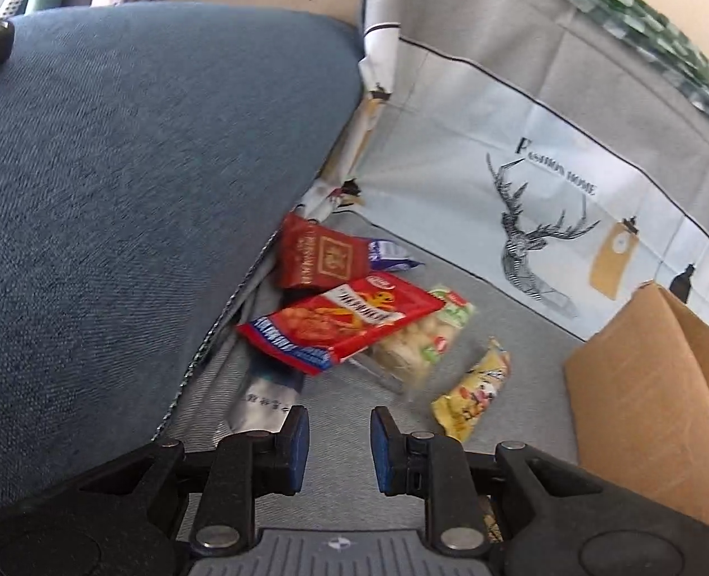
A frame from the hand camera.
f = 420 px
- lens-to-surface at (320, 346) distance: 0.241 m
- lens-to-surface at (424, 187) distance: 0.503 m
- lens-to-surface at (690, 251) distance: 0.527 m
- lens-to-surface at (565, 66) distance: 0.462 m
